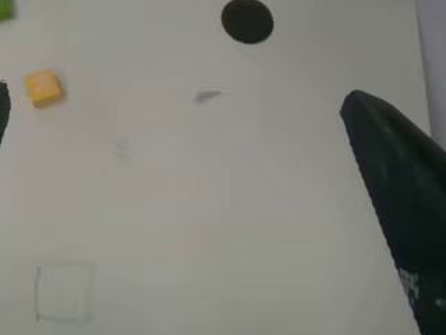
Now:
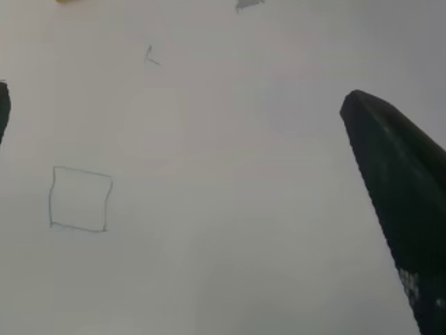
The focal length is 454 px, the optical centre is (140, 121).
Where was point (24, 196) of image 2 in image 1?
[10, 291]
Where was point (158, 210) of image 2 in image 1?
[137, 295]
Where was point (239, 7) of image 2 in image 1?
[198, 100]
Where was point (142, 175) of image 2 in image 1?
[121, 262]
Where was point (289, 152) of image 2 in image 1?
[256, 230]
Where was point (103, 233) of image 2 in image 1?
[87, 323]
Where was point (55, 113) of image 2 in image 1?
[36, 210]
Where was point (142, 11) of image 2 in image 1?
[112, 111]
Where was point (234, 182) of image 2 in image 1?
[208, 262]
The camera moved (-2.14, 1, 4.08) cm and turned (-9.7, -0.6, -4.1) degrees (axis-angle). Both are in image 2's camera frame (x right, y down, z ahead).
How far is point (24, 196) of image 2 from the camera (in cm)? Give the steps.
Same point in image 1: (10, 291)
Lens distortion: small
Corrected for the turn = (10, 291) rotated by (9.7, 0.6, 4.1) degrees = (12, 199)
Disparity in x = 12 − 24 = -12 px
Pixels from centre = 12 − 140 = -128 px
Depth = (focal length × move right − pixels from centre × move ahead) / disparity = (454 × (-2.14) − (-128) × 4.08) / (-12) = (-971.56 − (-522.24)) / (-12) = -449.32 / (-12) = 37.4 cm
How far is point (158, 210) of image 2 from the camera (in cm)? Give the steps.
Same point in image 1: (137, 295)
Lens distortion: small
Corrected for the turn = (137, 295) rotated by (9.7, 0.6, 4.1) degrees = (133, 211)
Disparity in x = 133 − 158 = -25 px
Pixels from centre = 133 − 140 = -7 px
Depth = (focal length × move right − pixels from centre × move ahead) / disparity = (454 × (-2.14) − (-7) × 4.08) / (-25) = (-971.56 − (-28.56)) / (-25) = -943 / (-25) = 37.7 cm
